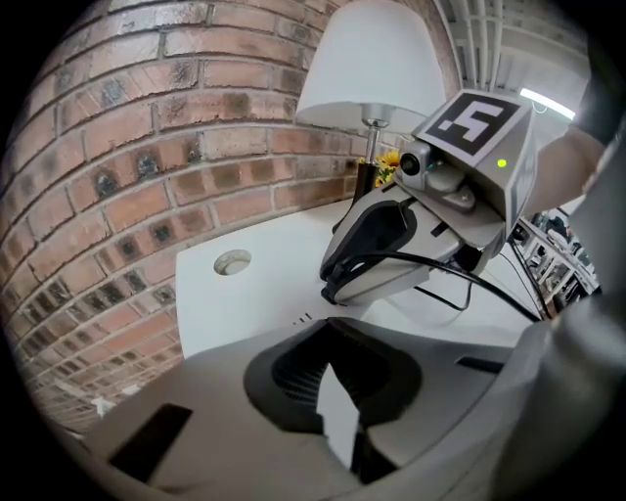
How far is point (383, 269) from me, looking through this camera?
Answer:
9.4 centimetres
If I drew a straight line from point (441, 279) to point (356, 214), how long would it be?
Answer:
19.6 centimetres
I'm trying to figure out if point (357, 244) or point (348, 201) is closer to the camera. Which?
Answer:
point (357, 244)
